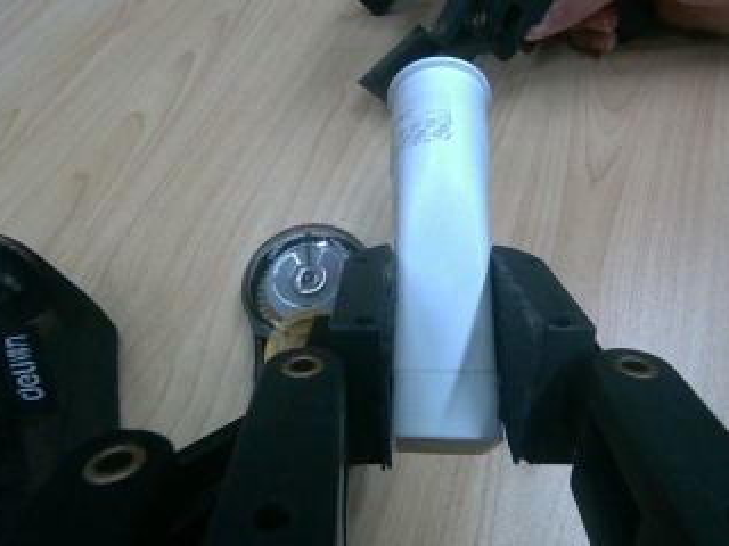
how far away is the black zippered pouch seen at column 12, row 335 from the camera in this shot
[1] 117 mm
[2] 33 mm
[3] 62 mm
[1] 117 mm

Tell me how wide the white tube seen at column 438, row 94 is. (Unit: millimetres)
20 mm.

If you measured straight from the white tube seen at column 438, row 94 to the black zippered pouch seen at column 12, row 335 with a ruler, what would you get?
[1] 123 mm
[2] 73 mm
[1] 123 mm

